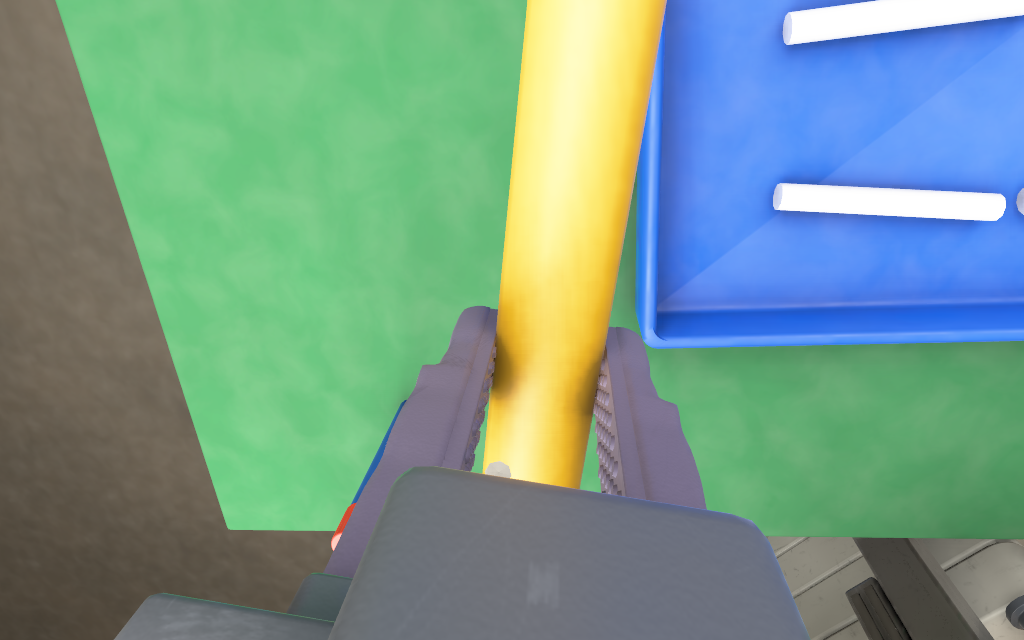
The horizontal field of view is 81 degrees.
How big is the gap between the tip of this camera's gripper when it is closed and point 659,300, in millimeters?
300

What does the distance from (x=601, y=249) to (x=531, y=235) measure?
16 mm

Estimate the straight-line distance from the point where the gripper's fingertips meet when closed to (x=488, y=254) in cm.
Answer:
29.6

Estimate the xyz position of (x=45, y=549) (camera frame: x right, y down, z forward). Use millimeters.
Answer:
(-1308, 644, 1673)

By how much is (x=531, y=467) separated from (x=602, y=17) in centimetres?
10.3

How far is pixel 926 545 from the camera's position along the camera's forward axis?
0.793 metres

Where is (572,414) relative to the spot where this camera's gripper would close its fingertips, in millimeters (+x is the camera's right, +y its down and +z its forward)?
(5, 17, -21)

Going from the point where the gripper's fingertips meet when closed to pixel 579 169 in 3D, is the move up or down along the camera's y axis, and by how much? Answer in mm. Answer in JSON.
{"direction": "up", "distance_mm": 37}

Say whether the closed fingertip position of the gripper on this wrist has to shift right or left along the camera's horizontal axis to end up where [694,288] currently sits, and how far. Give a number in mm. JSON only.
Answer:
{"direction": "right", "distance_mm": 125}

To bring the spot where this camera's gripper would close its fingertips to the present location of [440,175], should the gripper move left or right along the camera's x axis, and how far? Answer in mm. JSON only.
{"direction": "left", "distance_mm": 63}

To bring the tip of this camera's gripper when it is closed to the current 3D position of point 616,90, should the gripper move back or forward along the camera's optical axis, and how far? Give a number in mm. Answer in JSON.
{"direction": "back", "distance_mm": 52}

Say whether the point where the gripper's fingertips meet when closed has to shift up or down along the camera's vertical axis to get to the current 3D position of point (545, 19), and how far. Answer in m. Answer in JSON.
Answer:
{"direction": "up", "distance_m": 0.065}

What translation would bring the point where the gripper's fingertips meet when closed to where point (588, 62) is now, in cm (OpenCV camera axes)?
(0.4, -5.6, -5.5)

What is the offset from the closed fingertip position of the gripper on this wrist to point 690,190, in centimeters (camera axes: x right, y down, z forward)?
(11.4, -9.7, 24.7)

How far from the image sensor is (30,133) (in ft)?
3.931

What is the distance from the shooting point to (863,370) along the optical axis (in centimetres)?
46.8

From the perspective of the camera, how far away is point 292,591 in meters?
1.651

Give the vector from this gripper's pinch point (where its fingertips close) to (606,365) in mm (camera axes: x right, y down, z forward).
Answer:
(13, 4, -23)

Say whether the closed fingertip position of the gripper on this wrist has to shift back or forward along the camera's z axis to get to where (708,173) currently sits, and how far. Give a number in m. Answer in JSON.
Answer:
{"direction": "forward", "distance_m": 0.242}
